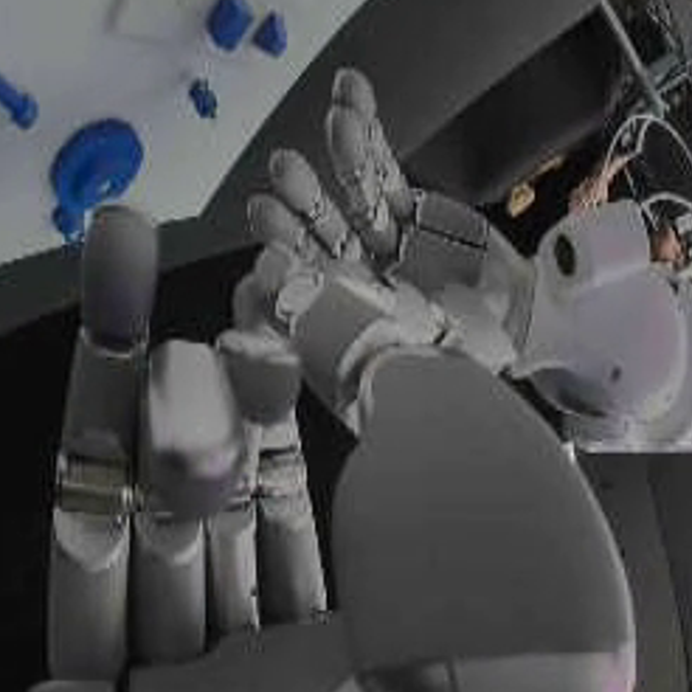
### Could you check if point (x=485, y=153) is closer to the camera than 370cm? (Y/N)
Y

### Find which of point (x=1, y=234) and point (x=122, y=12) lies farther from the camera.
point (x=1, y=234)

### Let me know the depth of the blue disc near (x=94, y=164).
roughly 19.3cm

